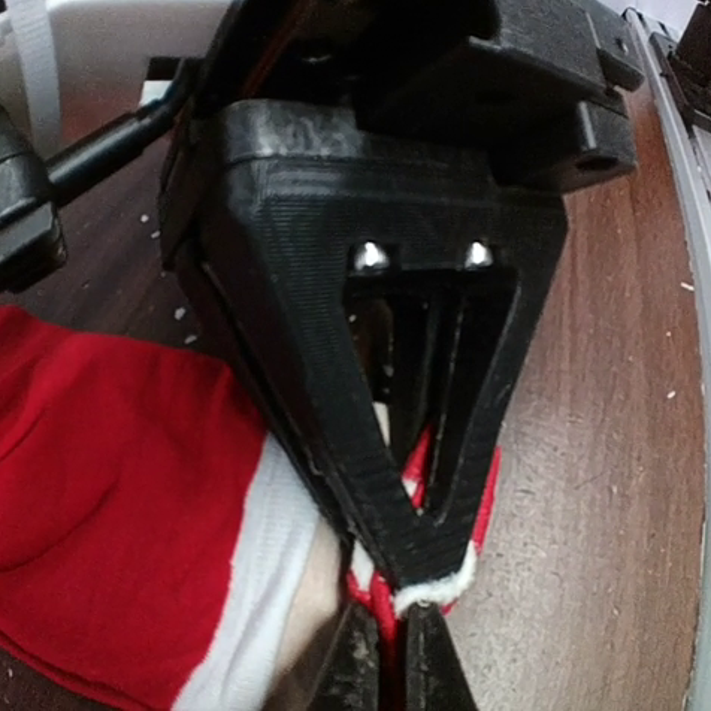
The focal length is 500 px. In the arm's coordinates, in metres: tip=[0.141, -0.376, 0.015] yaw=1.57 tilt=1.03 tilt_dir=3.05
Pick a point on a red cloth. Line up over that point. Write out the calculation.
Red cloth: at (76, 468)
Spot straight below the gripper: (386, 626)
Error right in the image: about -0.074 m
Error up in the image: about 0.027 m
Image right, in the arm's axes = (cos(yaw), sin(yaw)) = (cos(1.57), sin(1.57)) = (0.001, 1.000)
Image up, in the arm's axes = (-sin(yaw), cos(yaw)) = (-1.000, 0.001)
Move = error right * image right + error up * image up = -0.074 * (0.001, 1.000) + 0.027 * (-1.000, 0.001) = (-0.027, -0.074) m
Goal = tip + move = (0.141, -0.376) + (-0.027, -0.074) = (0.114, -0.450) m
Distance to move = sqrt((-0.027)^2 + (-0.074)^2) = 0.079 m
Lined up before the move (within 0.02 m)? 0.079 >= 0.02, so no
